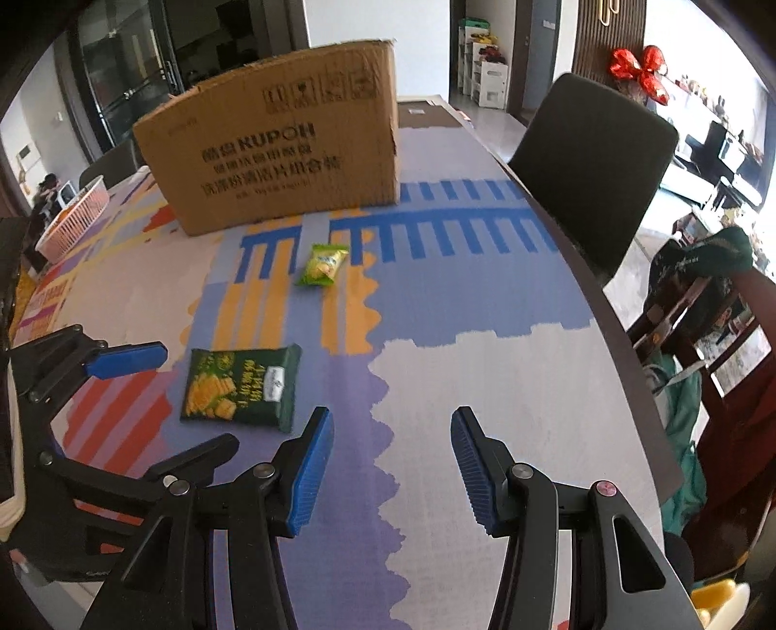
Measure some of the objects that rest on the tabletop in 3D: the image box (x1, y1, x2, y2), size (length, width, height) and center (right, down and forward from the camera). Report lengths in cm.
- small green candy packet: [298, 244, 350, 286]; [3.9, 2.6, 1.6]; [-4.7, -3.6, 21.4] cm

